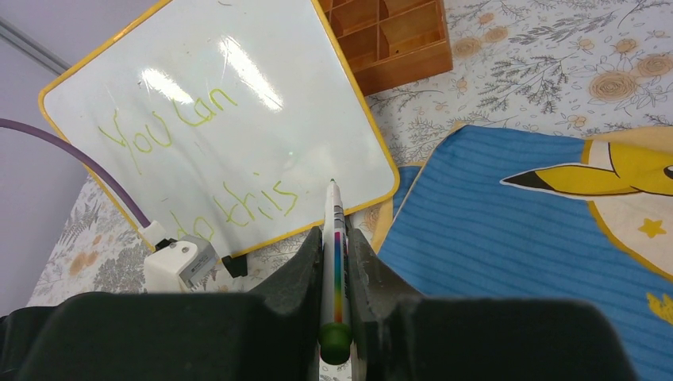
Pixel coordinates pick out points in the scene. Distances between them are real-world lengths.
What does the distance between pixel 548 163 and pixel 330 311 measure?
311mm

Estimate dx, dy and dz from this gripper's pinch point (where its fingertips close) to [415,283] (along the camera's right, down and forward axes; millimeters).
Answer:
(74, 68, 183)

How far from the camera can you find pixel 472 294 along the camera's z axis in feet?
1.019

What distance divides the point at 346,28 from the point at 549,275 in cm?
49.4

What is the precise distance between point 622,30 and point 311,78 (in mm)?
350

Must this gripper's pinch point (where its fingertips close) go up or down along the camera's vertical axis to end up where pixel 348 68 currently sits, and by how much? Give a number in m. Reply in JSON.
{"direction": "up", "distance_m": 0.138}

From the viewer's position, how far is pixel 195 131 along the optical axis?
37.7 centimetres

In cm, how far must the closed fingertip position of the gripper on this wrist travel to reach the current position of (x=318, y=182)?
23.6

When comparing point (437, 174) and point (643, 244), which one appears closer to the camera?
point (643, 244)

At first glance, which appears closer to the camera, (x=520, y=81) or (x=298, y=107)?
(x=298, y=107)

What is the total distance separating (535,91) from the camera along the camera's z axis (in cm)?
38.9

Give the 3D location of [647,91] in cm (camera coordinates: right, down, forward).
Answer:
(30.3, -10.2, 33.5)

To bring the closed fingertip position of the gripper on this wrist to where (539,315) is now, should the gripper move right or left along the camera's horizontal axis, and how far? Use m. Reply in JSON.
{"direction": "right", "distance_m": 0.020}

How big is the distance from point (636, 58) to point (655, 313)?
10.36 inches

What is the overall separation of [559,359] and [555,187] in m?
0.334

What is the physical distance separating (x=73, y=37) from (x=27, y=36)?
3.95 inches

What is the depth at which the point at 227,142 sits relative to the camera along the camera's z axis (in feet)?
1.237

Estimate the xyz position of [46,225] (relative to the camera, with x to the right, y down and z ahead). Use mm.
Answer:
(-646, 67, 747)

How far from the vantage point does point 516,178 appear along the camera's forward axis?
1.097 ft

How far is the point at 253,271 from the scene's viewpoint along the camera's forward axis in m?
0.450

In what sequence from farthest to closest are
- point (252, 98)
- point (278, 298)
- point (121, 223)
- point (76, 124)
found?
point (121, 223) > point (76, 124) > point (252, 98) > point (278, 298)

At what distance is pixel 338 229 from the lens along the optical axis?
0.456ft

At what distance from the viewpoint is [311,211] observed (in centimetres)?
39.9

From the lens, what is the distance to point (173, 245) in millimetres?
315

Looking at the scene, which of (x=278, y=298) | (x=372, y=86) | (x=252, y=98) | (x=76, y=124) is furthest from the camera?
(x=372, y=86)

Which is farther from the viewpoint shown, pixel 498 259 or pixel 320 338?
pixel 498 259

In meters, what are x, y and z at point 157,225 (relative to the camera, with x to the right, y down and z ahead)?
(-0.178, 0.030, 0.333)
